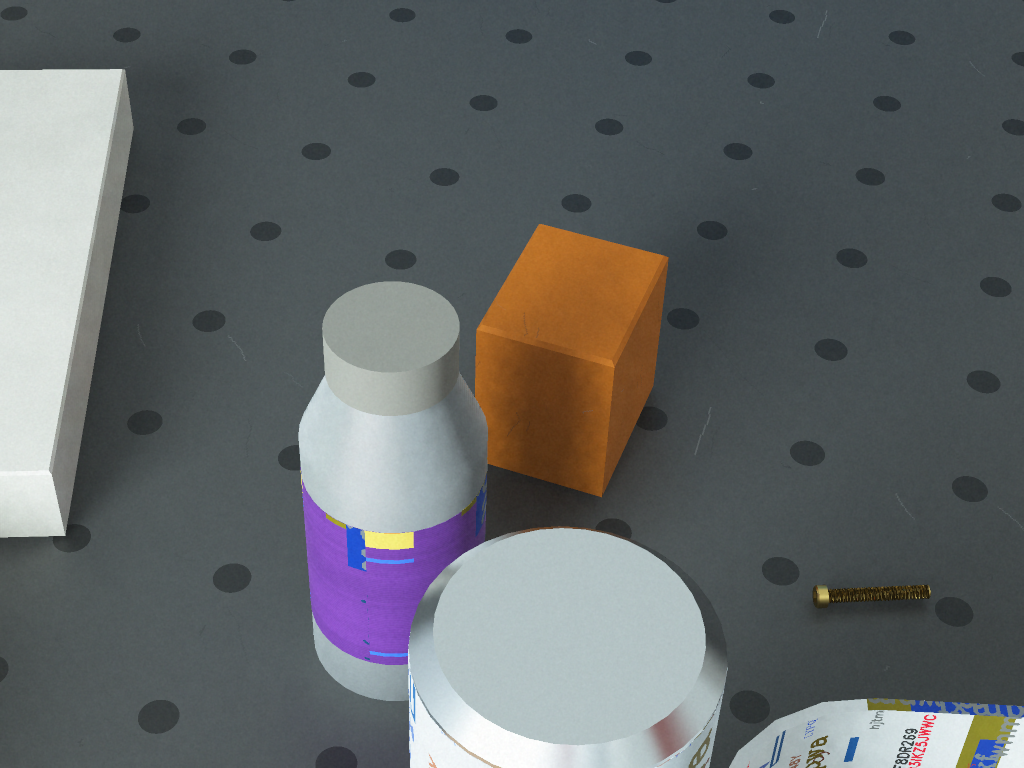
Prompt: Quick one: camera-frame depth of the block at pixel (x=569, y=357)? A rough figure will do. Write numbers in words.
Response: four hundred fifty-six millimetres

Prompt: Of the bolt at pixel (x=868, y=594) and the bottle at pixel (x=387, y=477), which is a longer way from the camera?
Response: the bolt

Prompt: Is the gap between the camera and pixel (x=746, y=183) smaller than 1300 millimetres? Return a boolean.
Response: true

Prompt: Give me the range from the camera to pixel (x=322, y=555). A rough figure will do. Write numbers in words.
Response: four hundred nine millimetres

